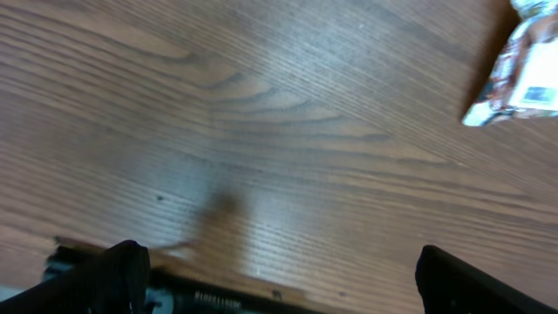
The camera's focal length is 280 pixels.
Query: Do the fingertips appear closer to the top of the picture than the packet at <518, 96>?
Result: No.
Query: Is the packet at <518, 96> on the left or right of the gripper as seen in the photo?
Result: It's right for the packet at <518, 96>.
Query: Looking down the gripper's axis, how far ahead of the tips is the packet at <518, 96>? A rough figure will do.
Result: 16 cm ahead.
